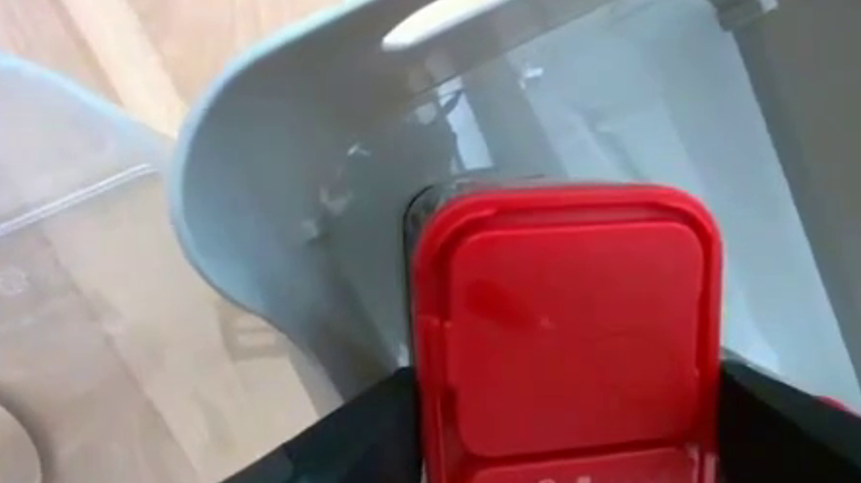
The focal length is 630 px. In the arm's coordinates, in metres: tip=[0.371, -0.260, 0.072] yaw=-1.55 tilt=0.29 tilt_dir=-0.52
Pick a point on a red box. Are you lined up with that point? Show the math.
Red box: pixel (565, 365)
Going straight down, the gripper lands at: (558, 404)
Offset right in the image ≈ -0.004 m
Offset up in the image ≈ 0.011 m
Image right, in the arm's axes = (cos(yaw), sin(yaw)) = (cos(-1.55), sin(-1.55)) = (0.021, -1.000)
Image up, in the arm's axes = (-sin(yaw), cos(yaw)) = (1.000, 0.021)
Move = offset right · image right + offset up · image up = -0.004 · (0.021, -1.000) + 0.011 · (1.000, 0.021) = (0.011, 0.004) m
Target = tip + move = (0.371, -0.260) + (0.011, 0.004) = (0.382, -0.256) m
Distance to move = √(0.011² + 0.004²) = 0.012 m
Lined up (within 0.02 m)? 0.012 < 0.02, so yes
